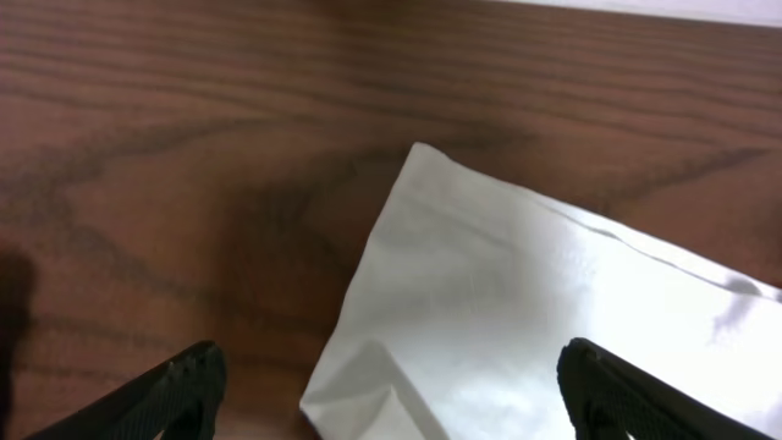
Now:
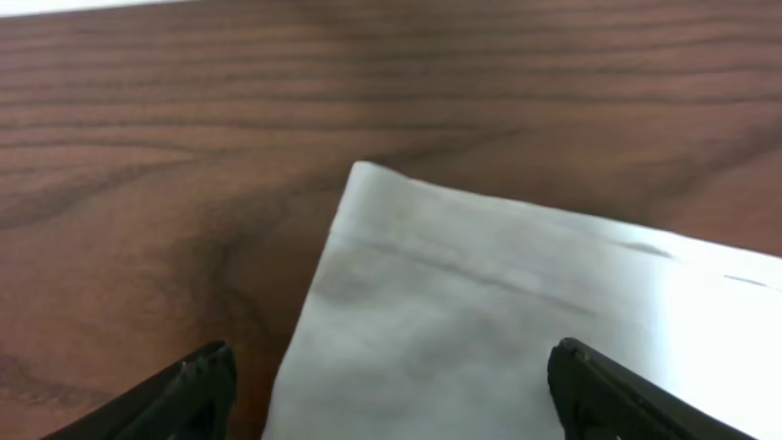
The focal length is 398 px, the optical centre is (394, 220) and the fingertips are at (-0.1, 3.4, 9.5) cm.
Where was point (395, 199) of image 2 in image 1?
[441, 176]
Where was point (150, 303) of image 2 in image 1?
[245, 231]
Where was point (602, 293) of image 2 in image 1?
[581, 266]
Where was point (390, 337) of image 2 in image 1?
[430, 276]
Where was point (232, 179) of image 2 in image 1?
[312, 140]
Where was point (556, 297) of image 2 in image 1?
[548, 263]
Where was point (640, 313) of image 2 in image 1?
[603, 282]
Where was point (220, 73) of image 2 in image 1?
[304, 54]
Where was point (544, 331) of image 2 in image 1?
[539, 287]
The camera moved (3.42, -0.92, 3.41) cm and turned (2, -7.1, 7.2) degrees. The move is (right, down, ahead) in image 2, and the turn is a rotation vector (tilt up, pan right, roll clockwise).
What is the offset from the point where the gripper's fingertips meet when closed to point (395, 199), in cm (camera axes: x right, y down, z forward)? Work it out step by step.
Match in image 1: (441, 176)
Lens distortion: small
Corrected for the turn = (441, 176) rotated by (-2, 7.1, -7.2) degrees = (486, 180)
Parallax in x = 486 - 395 = 91 px
Pixels from centre = 486 - 394 = 92 px
Depth = (focal length * move right - pixels from centre * move ahead) / parallax = (398 * 3.42 - 92 * 3.41) / 91 = (1361.16 - 313.72) / 91 = 1047.44 / 91 = 11.5 cm
Right of the camera = (x - centre x) * depth / focal length = (395 - 394) * 11.5 / 398 = 0.0 cm
Down from the camera = (y - centre y) * depth / focal length = (199 - 220) * 11.5 / 398 = -0.6 cm
From the fingertips = (right, down, depth) - fingertips = (0.0, -0.6, 11.5) - (-0.1, 3.4, 9.5) = (0.1, -4.0, 2.0) cm
If I closed now, would that point be between the fingertips? no
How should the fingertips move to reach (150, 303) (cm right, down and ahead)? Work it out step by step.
Match in image 1: (245, 231)
Lens distortion: small
Corrected for the turn = (245, 231) rotated by (-2, 7.1, -7.2) degrees = (302, 259)
Parallax in x = 302 - 150 = 152 px
Pixels from centre = 302 - 394 = -92 px
Depth = (focal length * move right - pixels from centre * move ahead) / parallax = (398 * 3.42 - (-92) * 3.41) / 152 = (1361.16 - (-313.72)) / 152 = 1674.88 / 152 = 11.0 cm
Right of the camera = (x - centre x) * depth / focal length = (150 - 394) * 11.0 / 398 = -6.7 cm
Down from the camera = (y - centre y) * depth / focal length = (303 - 220) * 11.0 / 398 = 2.3 cm
From the fingertips = (right, down, depth) - fingertips = (-6.7, 2.3, 11.0) - (-0.1, 3.4, 9.5) = (-6.6, -1.1, 1.5) cm
If I closed now, would that point be between the fingertips? no
